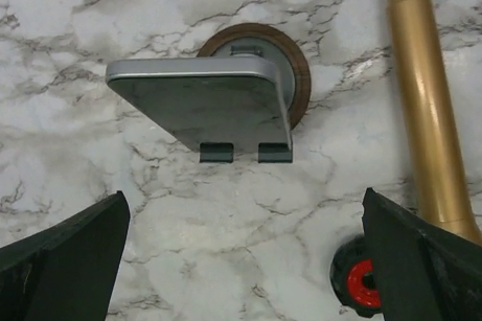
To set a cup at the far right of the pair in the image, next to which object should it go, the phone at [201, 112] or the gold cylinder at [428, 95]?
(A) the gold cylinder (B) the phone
A
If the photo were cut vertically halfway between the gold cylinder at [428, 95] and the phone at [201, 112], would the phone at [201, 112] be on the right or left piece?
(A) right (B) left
B
